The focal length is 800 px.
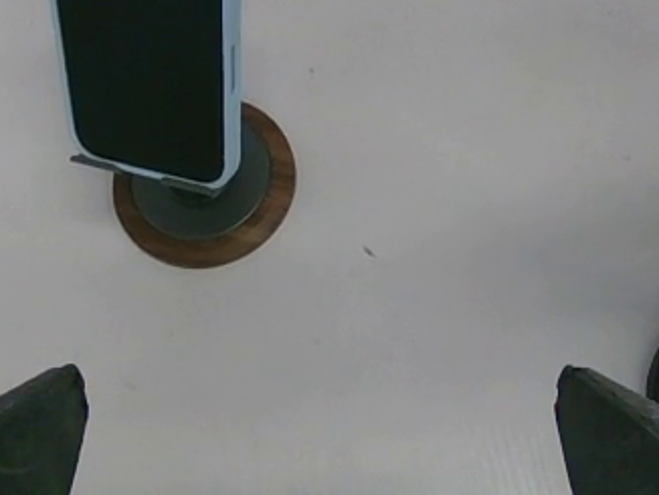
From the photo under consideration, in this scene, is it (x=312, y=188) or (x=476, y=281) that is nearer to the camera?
(x=476, y=281)

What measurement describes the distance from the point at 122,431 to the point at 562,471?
20.0 cm

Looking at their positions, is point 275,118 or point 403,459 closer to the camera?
point 403,459

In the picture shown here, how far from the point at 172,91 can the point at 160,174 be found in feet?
0.128

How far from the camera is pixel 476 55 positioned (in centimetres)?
41.9

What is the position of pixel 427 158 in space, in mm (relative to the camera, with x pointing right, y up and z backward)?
(49, 44, -400)

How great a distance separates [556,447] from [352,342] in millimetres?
102

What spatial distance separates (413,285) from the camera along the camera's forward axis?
0.376m

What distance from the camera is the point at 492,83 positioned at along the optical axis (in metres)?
0.412

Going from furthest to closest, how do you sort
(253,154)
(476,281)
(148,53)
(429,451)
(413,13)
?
1. (413,13)
2. (253,154)
3. (476,281)
4. (429,451)
5. (148,53)

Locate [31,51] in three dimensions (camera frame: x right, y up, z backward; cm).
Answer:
(-16.7, 10.9, -44.9)

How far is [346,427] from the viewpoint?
355mm

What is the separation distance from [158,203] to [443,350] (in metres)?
0.156

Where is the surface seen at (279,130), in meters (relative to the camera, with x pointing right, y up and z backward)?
(-0.025, 0.060, -0.411)

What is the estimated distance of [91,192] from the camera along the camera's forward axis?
16.21 inches

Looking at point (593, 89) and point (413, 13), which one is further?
point (413, 13)

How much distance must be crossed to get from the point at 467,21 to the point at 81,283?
0.794ft

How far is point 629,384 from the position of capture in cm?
34.9

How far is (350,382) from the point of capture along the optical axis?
362 mm

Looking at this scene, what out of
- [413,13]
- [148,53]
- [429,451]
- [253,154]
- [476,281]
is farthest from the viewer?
[413,13]

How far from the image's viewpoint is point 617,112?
0.399m

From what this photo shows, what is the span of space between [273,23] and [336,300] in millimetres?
163

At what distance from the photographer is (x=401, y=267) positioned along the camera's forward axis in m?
0.380
